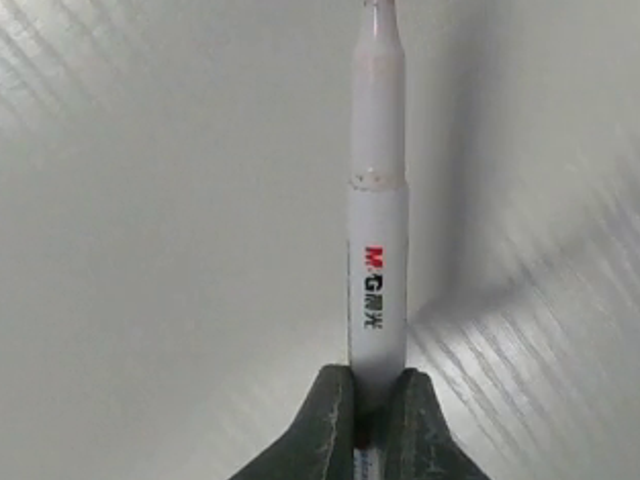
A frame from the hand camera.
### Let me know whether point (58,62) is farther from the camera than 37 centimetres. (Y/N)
N

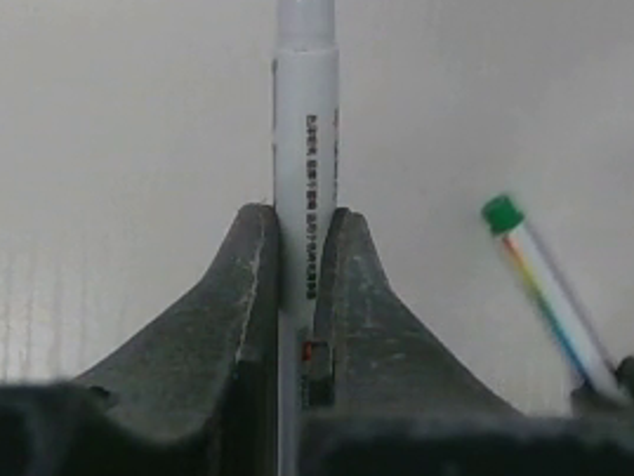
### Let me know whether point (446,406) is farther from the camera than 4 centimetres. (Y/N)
Y

